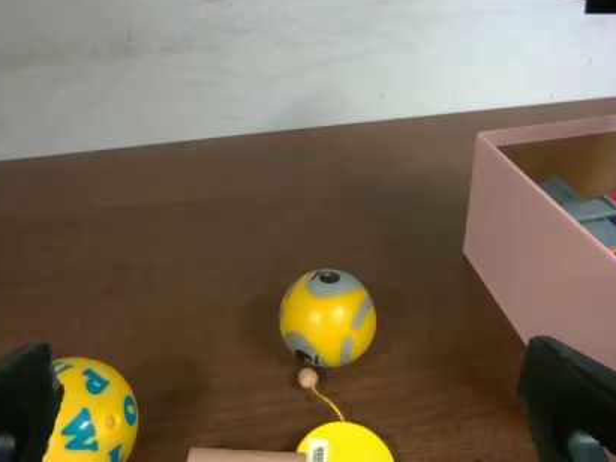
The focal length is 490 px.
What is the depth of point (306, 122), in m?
0.623
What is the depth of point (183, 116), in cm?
60.8
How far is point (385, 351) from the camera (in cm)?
30.7
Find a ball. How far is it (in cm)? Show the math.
Location: (327, 311)
Opposite edges: (328, 270), (328, 366)
Size in the image = 366 - 270 = 96 px
Actual size ≈ 5.4 cm
Depth = focal length · actual size / size in the image = 490 · 5.4 / 96 = 27.6 cm
